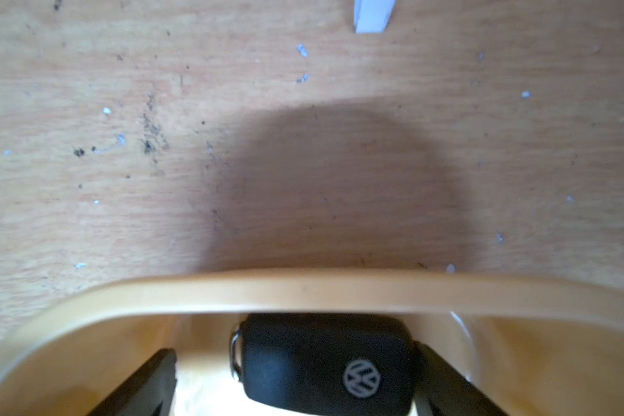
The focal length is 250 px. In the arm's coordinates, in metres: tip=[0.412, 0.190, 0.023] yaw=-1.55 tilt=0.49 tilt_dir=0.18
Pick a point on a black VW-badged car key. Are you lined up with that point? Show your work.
Black VW-badged car key: pixel (327, 368)
Spot straight below the gripper: (288, 360)
Offset right in the picture ≈ 0.014 m
Offset up in the picture ≈ 0.004 m
Picture right, in the arm's axes = (cos(yaw), sin(yaw)) = (cos(-1.55), sin(-1.55)) = (0.021, -1.000)
Picture up, in the arm's axes = (-sin(yaw), cos(yaw)) = (1.000, 0.021)
Move = offset right × picture right + offset up × picture up = 0.014 × (0.021, -1.000) + 0.004 × (1.000, 0.021) = (0.004, -0.014) m
Goal = tip + move = (0.412, 0.190) + (0.004, -0.014) = (0.416, 0.176) m
Length of the move = √(0.004² + (-0.014)²) = 0.015 m
Lined up (within 0.02 m)? 0.015 < 0.02, so yes
